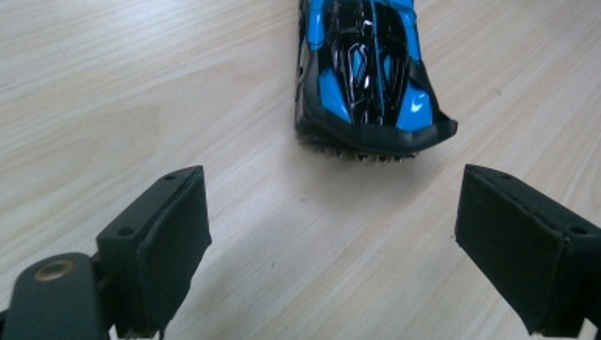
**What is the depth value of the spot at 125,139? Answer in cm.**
15.3 centimetres

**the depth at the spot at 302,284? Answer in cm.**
13.9 centimetres

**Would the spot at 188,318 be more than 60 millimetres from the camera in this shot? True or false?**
True

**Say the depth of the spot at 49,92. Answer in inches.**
6.1 inches

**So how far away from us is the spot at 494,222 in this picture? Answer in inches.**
3.2 inches

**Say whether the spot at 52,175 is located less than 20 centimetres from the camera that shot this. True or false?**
True

